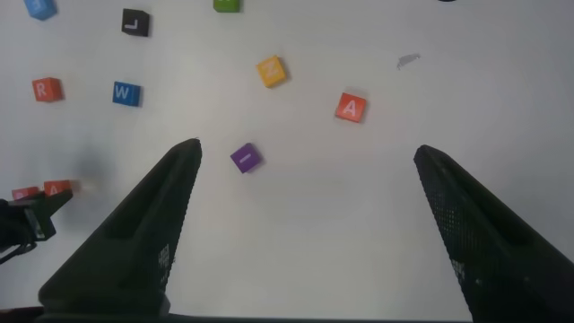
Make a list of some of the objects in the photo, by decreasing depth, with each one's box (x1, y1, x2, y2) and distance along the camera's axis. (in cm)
1. red cube: [12, 187, 39, 201]; 44.2 cm
2. red cube: [44, 180, 72, 196]; 41.9 cm
3. red cube: [32, 77, 63, 102]; 41.3 cm
4. blue cube: [113, 82, 141, 107]; 39.6 cm
5. purple cube: [230, 143, 262, 173]; 38.1 cm
6. black cube: [122, 9, 150, 37]; 38.0 cm
7. yellow cube: [257, 56, 286, 88]; 36.3 cm
8. red cube: [335, 93, 367, 123]; 35.4 cm

